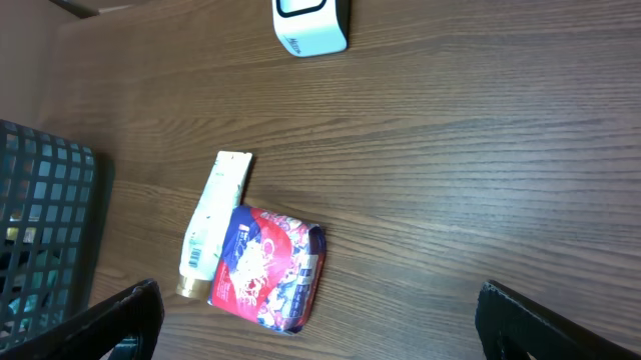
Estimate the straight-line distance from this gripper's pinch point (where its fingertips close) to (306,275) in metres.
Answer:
0.275

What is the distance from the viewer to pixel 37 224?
0.499 meters

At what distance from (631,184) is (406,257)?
21.4 cm

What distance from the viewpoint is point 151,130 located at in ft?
1.977

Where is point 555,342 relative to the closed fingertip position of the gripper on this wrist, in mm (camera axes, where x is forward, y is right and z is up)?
(-31, 48, 2)

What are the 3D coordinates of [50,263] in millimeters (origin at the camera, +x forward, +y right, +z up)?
(527, -437, -140)

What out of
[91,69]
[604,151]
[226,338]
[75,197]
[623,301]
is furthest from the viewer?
[91,69]

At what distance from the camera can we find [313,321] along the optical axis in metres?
0.402

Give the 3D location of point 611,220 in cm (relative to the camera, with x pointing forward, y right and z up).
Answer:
(29.0, 26.5, -3.8)

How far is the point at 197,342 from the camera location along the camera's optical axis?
47.9 cm

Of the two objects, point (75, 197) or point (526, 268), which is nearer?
point (526, 268)

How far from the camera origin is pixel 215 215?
1.493 feet

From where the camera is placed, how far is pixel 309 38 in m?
0.421

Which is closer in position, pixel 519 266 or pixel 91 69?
pixel 519 266

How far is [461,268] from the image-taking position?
1.109ft

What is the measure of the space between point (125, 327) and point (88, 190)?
1.980 ft

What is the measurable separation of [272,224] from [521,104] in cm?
30.0

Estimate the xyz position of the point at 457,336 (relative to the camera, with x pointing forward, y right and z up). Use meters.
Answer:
(0.330, 0.143, -0.162)

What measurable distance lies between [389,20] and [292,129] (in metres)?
0.191

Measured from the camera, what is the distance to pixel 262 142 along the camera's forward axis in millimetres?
480

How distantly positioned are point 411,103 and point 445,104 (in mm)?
39

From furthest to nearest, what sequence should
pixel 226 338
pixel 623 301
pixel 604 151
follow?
1. pixel 226 338
2. pixel 604 151
3. pixel 623 301

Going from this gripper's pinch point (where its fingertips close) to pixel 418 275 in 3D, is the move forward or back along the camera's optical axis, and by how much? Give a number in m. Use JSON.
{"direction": "forward", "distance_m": 0.261}

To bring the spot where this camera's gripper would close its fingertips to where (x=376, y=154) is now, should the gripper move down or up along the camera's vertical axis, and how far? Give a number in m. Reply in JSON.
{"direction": "up", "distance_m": 0.064}

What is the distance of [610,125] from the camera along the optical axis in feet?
0.986

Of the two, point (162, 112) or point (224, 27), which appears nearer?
point (224, 27)

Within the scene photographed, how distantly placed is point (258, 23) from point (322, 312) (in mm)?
445
